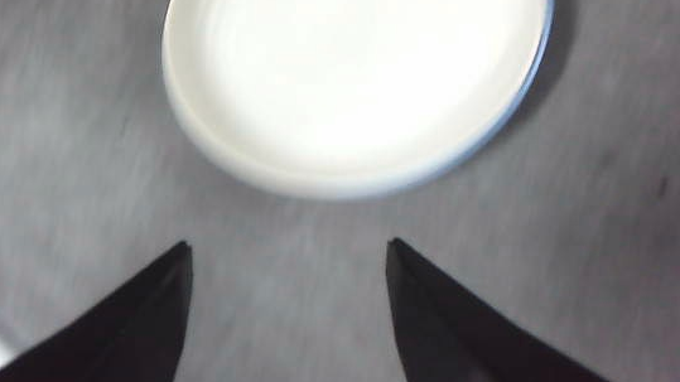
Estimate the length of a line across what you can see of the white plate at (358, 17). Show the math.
Physical span ≈ 21.0 cm
Edge pixels: (165, 24), (549, 24)
Span in the image = 549 - 165 = 384 px
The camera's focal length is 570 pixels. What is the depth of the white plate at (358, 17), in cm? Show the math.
Depth = focal length · physical span / span in the image = 570 · 21.0 / 384 = 31.2 cm
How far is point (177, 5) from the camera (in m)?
0.346
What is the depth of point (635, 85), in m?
0.268
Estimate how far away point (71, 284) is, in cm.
35.2
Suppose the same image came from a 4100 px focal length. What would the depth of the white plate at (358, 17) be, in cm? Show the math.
Depth = focal length · physical span / span in the image = 4100 · 21.0 / 384 = 224.2 cm
